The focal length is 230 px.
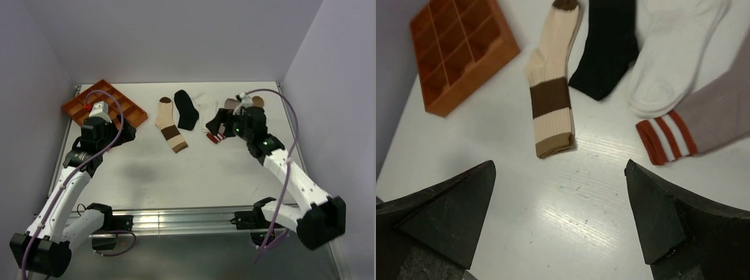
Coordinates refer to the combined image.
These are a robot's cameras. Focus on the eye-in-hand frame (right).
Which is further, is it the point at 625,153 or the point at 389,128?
the point at 389,128

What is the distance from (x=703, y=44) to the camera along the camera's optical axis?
0.323 meters

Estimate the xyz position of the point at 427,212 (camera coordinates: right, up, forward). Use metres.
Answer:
(-0.049, -0.026, 0.079)

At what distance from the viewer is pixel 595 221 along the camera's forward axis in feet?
1.130

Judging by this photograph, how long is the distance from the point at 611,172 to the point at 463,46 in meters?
0.442

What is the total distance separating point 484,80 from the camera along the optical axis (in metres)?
0.523

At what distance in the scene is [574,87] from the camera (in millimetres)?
409

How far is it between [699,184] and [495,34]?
511mm

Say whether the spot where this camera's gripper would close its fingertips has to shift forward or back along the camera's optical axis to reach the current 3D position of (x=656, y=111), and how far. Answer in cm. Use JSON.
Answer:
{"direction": "forward", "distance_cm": 17.3}

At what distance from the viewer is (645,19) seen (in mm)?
378

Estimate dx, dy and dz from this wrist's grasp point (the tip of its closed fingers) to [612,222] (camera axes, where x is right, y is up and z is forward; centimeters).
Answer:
(7.1, -10.4, 18.3)

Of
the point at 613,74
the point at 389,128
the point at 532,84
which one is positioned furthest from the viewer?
the point at 389,128

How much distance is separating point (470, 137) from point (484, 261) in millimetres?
258

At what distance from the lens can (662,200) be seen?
0.091 metres

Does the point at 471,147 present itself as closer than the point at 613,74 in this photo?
No

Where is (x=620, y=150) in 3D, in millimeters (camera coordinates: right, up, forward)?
(81, -17, 351)

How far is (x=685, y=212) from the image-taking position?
0.074 meters

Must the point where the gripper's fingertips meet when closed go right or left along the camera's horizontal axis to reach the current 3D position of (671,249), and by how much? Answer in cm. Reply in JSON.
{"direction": "right", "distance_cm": 4.3}

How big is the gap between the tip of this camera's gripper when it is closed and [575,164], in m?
0.232

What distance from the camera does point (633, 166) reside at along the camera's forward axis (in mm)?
133

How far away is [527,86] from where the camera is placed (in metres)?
0.467

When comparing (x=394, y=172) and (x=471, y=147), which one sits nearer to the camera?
(x=471, y=147)

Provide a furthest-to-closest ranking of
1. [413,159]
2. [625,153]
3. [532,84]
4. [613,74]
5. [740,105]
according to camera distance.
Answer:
[413,159], [532,84], [613,74], [625,153], [740,105]

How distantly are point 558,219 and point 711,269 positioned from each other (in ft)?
1.075

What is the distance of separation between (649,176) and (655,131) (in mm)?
225

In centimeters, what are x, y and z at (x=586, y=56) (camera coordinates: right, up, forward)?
(3.2, 14.5, 40.1)

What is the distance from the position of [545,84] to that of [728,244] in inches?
16.33
